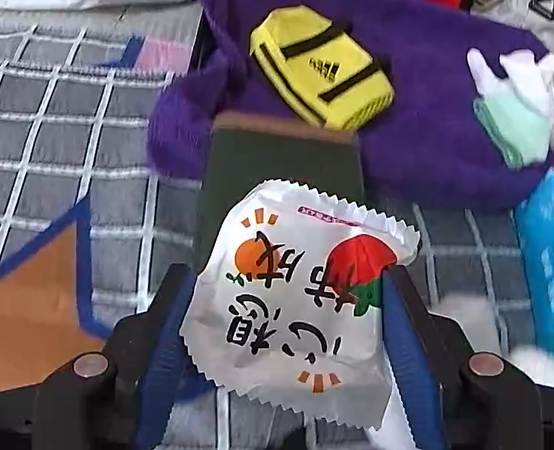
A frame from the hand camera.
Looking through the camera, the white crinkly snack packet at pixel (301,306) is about 4.8 in away.
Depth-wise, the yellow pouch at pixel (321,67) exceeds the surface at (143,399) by 9.7 in.
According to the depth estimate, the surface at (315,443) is 8.5 in from the camera.
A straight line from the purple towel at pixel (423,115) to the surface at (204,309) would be 11.0 in long.
